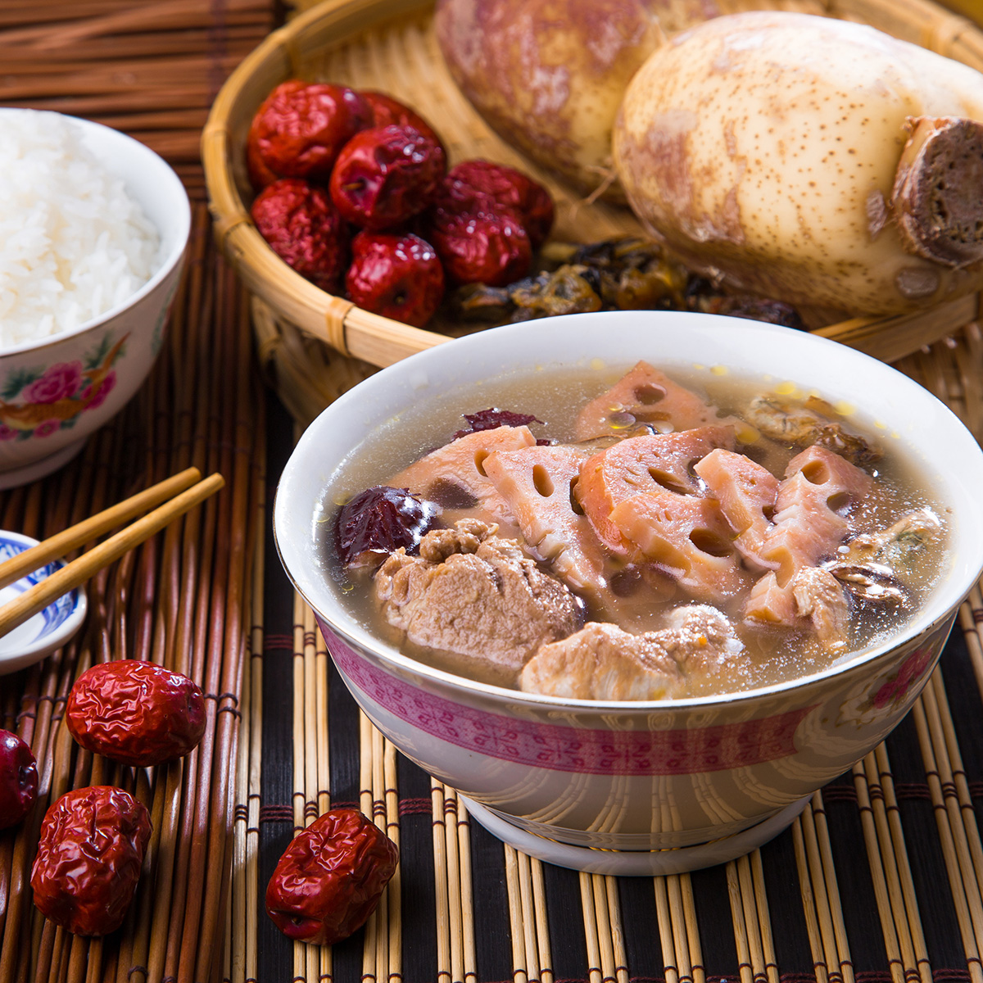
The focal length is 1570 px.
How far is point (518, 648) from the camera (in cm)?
29.0
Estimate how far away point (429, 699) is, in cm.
27.7
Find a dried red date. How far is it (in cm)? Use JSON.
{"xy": [89, 858], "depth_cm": 30.1}
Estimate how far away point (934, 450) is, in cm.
32.2
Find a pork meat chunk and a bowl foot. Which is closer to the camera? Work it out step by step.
Pork meat chunk: at (640, 659), depth ~ 27.9 cm
Bowl foot: at (635, 858), depth ~ 31.9 cm
Compare the depths: 27.9 < 31.9
Closer to the camera: pork meat chunk
